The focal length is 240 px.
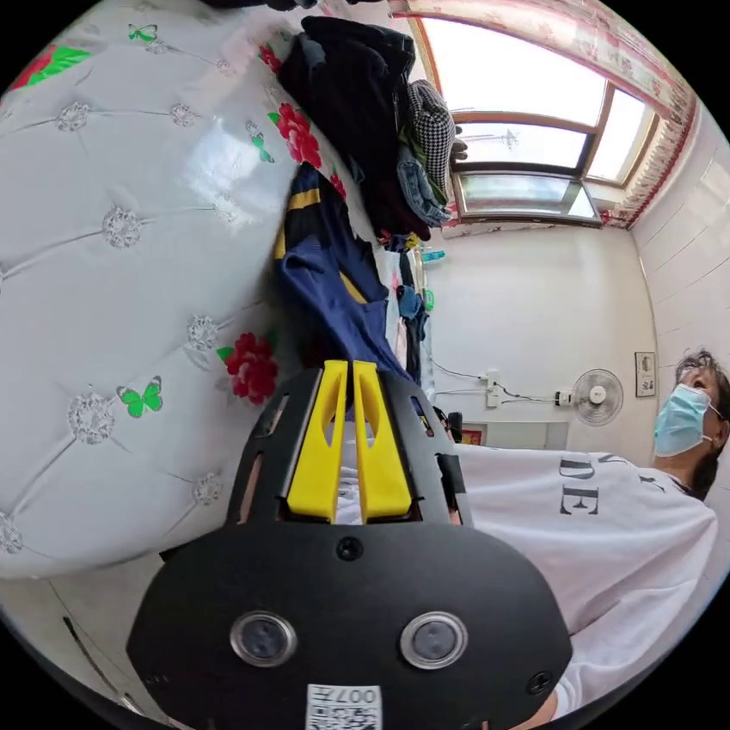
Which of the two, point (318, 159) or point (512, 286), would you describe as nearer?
point (318, 159)

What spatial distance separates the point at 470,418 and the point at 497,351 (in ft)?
2.002

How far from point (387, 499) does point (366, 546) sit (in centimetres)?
1.8

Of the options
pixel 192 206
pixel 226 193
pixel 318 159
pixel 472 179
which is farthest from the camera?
pixel 472 179

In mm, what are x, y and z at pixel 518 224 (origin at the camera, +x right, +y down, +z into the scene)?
(1341, -1202, 1649)

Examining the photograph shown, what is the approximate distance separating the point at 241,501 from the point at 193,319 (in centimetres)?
16.8

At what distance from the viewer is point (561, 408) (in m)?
1.625

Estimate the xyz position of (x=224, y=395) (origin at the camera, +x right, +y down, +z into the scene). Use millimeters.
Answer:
(-128, 28, 198)

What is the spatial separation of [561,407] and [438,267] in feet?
5.366

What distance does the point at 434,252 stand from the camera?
198.2cm

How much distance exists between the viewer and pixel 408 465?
0.073 m

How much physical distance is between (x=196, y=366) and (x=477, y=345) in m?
2.081

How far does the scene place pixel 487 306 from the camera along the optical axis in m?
1.896

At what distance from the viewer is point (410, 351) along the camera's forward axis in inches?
42.51

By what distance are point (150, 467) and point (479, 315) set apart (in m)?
2.191

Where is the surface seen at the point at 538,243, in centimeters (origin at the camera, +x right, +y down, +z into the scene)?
(154.1, -105.3, 165.3)

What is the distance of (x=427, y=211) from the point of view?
0.590 meters

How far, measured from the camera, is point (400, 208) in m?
0.579

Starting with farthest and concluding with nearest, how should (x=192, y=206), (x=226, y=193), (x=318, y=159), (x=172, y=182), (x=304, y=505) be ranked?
(x=318, y=159) > (x=226, y=193) > (x=192, y=206) > (x=172, y=182) > (x=304, y=505)

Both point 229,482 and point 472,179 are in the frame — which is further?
point 472,179

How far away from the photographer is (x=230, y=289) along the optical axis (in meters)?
0.203

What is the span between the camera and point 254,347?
0.236 metres

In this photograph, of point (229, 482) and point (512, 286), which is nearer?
point (229, 482)
